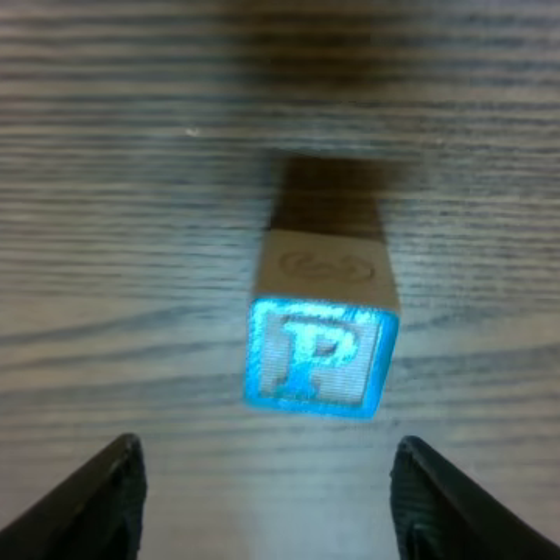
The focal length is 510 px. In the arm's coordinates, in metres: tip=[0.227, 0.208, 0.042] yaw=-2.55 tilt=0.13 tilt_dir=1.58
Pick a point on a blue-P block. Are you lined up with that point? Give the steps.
Blue-P block: at (321, 344)
Where the gripper would land: (271, 404)
Gap right in the picture: about 0.010 m
Gap up in the picture: about 0.016 m
Picture right, in the arm's axes = (cos(yaw), sin(yaw)) = (cos(-2.55), sin(-2.55)) = (-0.830, -0.558)
Picture up, in the arm's axes = (-sin(yaw), cos(yaw)) = (0.558, -0.830)
Move = gap right * picture right + gap up * picture up = 0.010 * (-0.830, -0.558) + 0.016 * (0.558, -0.830) = (0.001, -0.019) m
New position = tip + move = (0.227, 0.208) + (0.001, -0.019) = (0.228, 0.189) m
Distance to move = sqrt(0.001^2 + (-0.019)^2) = 0.019 m
Lined up (within 0.02 m)? 0.019 < 0.02, so yes
